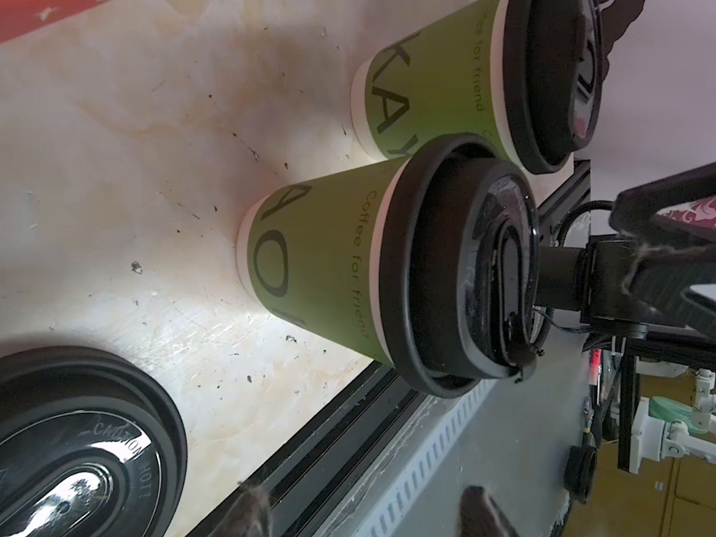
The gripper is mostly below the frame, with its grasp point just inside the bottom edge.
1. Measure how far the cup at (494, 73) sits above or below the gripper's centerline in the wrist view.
8.3 centimeters up
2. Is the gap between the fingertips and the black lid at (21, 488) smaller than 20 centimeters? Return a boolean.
True
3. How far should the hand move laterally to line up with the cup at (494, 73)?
6.1 centimeters to the right
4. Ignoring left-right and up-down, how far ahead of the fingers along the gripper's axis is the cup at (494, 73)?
13.5 centimeters
